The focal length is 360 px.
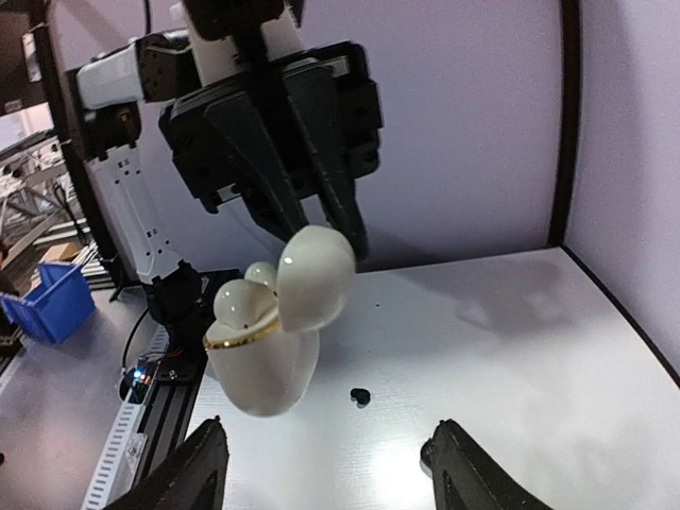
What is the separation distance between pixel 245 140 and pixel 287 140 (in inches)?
1.19

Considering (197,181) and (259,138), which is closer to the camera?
(259,138)

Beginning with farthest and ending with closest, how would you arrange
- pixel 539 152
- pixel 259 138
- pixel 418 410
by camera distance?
pixel 539 152 > pixel 418 410 > pixel 259 138

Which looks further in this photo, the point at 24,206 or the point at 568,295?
the point at 24,206

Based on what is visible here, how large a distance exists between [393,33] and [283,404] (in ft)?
2.033

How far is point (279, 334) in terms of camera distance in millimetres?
89

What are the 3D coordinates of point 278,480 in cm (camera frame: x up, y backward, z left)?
(-25.9, -36.2, 6.0)

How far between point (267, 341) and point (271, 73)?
113 millimetres

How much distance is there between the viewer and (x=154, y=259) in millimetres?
466

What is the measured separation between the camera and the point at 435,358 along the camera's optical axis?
0.497m

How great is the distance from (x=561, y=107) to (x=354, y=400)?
26.19 inches

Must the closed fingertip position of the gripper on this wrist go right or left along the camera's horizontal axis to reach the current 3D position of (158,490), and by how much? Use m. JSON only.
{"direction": "left", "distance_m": 0.035}

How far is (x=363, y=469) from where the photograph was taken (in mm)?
364

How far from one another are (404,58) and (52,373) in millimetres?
874

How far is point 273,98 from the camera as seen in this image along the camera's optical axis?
14.2cm

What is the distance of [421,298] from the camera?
0.621 metres

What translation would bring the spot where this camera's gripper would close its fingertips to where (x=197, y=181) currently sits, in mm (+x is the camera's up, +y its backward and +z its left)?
(88, -72, 65)

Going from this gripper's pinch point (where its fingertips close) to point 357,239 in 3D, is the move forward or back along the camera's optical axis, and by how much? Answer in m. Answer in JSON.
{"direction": "forward", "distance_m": 0.028}

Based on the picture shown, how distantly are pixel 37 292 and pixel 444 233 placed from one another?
99.3cm

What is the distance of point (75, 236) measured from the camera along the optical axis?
3.397 ft

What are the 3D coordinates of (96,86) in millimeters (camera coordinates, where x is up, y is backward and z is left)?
(187, -313, 258)

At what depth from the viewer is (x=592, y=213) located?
0.597 metres

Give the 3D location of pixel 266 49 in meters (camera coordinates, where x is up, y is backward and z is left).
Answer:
(0.092, -0.143, 0.029)

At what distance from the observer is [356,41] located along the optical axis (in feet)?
1.777

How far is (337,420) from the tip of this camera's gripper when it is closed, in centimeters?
37.1

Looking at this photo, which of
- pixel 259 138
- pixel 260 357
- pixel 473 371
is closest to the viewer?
pixel 260 357
